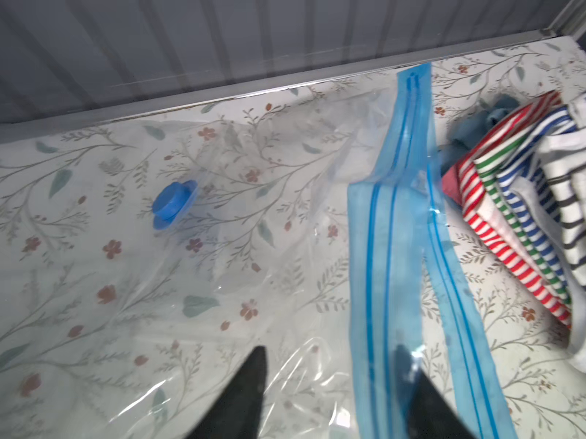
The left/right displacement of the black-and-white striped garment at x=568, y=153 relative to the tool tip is 213 mm right.
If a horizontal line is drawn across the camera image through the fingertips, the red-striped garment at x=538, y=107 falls above it.
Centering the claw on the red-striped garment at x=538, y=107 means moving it 234 mm right and 67 mm up.
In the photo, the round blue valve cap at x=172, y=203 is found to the left of the gripper.
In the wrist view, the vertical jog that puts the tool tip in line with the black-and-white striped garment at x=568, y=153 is 37 mm up.
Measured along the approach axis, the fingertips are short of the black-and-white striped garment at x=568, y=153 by 157 mm.
